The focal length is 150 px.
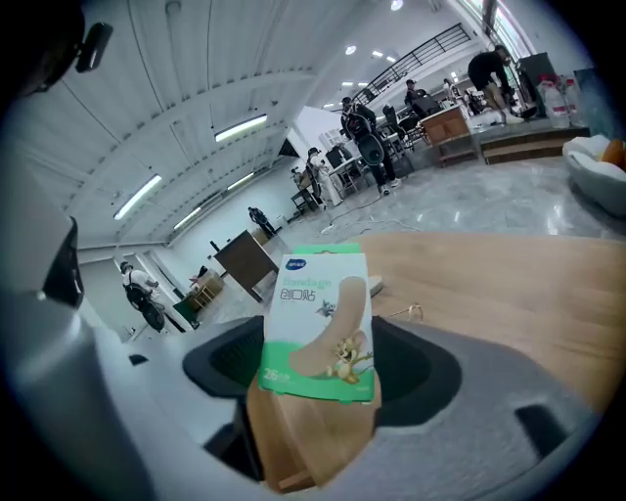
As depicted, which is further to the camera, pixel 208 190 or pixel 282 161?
pixel 282 161

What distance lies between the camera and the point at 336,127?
4633 millimetres

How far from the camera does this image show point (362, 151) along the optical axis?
1.976 meters

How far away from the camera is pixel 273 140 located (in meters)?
4.259

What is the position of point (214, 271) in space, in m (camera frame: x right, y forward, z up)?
(-3.128, 4.028, -0.823)

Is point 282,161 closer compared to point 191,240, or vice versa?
point 191,240

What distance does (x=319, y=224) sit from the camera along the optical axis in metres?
3.070

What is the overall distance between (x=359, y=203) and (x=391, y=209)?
3.595ft

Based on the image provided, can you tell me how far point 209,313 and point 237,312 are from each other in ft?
4.414

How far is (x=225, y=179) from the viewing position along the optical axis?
177.23 inches

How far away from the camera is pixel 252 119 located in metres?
2.306

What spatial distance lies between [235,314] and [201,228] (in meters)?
4.375

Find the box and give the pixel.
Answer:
(320,322)

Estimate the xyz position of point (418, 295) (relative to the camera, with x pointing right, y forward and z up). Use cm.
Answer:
(18.7, 22.8, -9.1)

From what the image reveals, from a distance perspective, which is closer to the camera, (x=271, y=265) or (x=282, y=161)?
(x=271, y=265)

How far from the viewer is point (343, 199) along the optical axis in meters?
3.817

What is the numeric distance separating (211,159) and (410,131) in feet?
15.396

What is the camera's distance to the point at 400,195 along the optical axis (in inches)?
72.15
